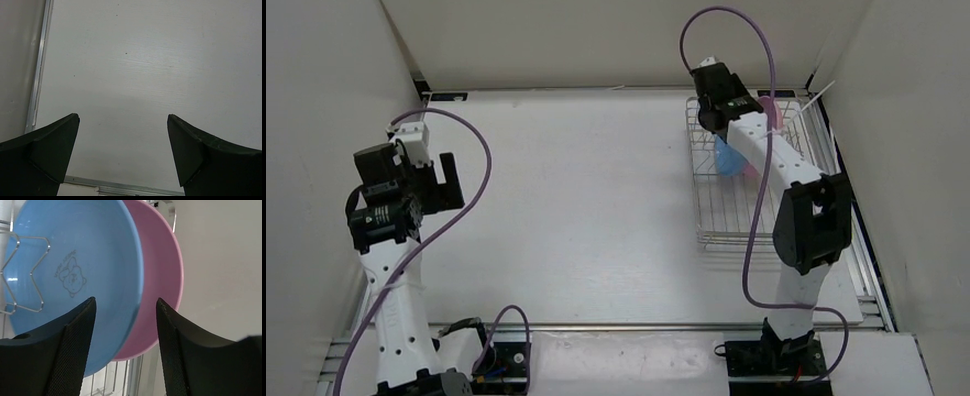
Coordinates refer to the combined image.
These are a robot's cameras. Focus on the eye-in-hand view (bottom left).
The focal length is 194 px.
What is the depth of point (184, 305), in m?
0.484
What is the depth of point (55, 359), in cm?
7.1
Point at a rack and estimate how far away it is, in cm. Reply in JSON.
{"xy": [171, 207], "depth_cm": 32.3}
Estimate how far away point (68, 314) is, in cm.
10.6
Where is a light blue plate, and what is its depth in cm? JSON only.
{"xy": [74, 268], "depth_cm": 20.0}
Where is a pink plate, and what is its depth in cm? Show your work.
Pixel: (160, 272)
Opposite edges: (146, 351), (153, 207)
Span in the image = √((153 − 146)² + (351 − 207)²) = 144 px
Physical span ≈ 15.3 cm
Depth = focal length × physical span / span in the image = 194 × 15.3 / 144 = 20.6 cm
